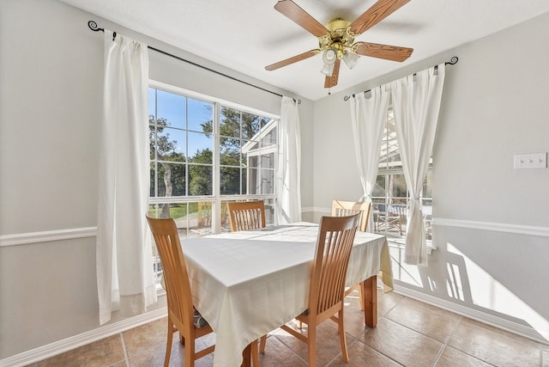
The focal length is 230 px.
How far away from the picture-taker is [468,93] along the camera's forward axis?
7.07 ft

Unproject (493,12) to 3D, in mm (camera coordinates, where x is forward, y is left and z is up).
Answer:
(1768, -1716, 1336)

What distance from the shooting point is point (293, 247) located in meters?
1.60

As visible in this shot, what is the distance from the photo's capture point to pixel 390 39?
210 centimetres

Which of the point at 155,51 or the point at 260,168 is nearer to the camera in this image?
the point at 155,51

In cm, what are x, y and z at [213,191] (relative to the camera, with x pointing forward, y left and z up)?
(260, 71, -9)

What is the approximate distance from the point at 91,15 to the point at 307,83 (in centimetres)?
227

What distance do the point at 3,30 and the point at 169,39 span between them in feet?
3.55

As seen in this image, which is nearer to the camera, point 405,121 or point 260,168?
point 405,121

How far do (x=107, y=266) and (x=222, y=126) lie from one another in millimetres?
1752

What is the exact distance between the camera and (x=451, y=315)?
215 centimetres

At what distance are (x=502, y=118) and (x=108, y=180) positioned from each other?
132 inches

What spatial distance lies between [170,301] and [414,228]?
7.63 ft

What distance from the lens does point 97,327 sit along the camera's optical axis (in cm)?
182

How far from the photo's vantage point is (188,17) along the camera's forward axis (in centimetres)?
185

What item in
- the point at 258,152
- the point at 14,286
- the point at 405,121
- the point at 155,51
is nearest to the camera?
the point at 14,286

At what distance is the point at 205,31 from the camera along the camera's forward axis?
2.02 m

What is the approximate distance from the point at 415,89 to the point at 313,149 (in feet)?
5.15

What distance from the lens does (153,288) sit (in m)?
1.96

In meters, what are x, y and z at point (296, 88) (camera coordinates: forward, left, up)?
(3.19, -0.31, 1.34)

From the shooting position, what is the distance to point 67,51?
1.71 m

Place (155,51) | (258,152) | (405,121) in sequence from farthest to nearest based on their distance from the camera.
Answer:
(258,152) > (405,121) > (155,51)

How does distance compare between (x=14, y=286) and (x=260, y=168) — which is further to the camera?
(x=260, y=168)
